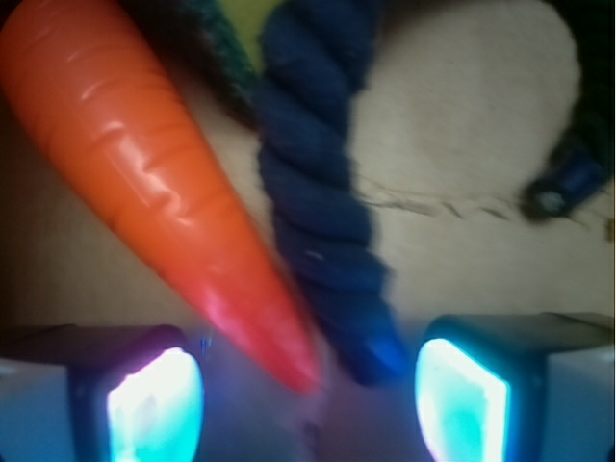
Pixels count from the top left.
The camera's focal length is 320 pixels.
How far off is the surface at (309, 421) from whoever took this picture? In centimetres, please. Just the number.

7.1

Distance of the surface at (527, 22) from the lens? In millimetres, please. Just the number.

82

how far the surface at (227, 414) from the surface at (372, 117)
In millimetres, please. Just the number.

79

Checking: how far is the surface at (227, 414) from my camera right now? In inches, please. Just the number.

2.8

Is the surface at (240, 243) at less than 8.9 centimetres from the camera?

Yes

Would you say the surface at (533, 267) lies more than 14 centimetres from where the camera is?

No

